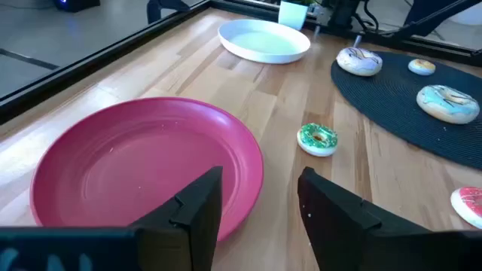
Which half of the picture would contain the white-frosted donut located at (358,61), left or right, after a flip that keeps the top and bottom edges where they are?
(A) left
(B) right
(A)
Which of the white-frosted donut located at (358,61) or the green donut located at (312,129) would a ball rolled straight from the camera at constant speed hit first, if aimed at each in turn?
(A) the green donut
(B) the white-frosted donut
(A)
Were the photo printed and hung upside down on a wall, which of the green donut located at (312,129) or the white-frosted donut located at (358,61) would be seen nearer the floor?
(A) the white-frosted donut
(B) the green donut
(A)
